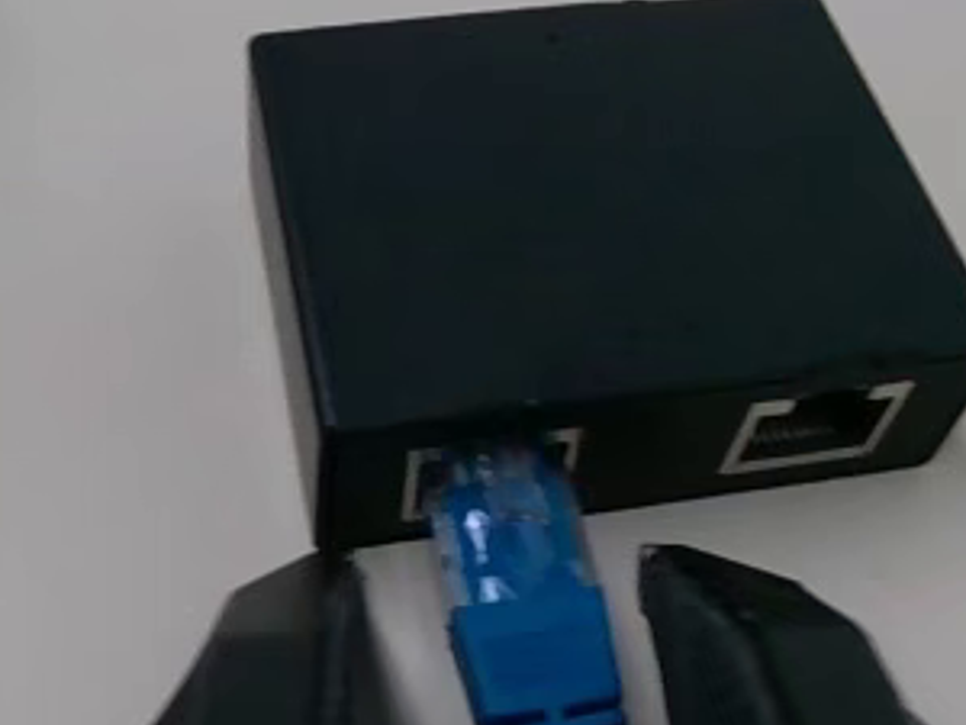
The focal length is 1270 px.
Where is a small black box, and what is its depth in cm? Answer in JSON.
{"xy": [635, 236], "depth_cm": 10.5}
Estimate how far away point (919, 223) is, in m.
0.106
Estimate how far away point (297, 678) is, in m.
0.074
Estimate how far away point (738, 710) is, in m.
0.074
